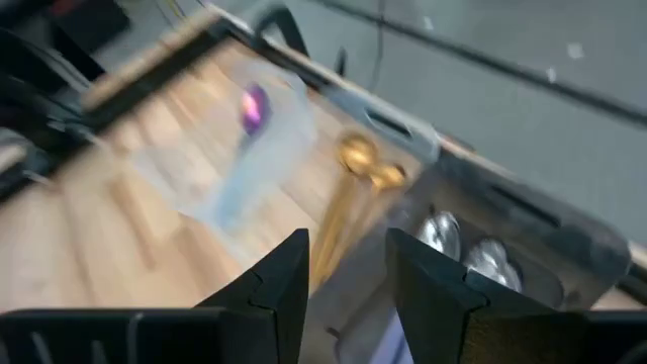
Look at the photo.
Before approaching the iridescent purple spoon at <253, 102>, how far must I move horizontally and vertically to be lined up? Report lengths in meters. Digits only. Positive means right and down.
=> -0.101, -0.004
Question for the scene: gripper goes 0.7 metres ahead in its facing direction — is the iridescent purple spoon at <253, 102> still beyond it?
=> no
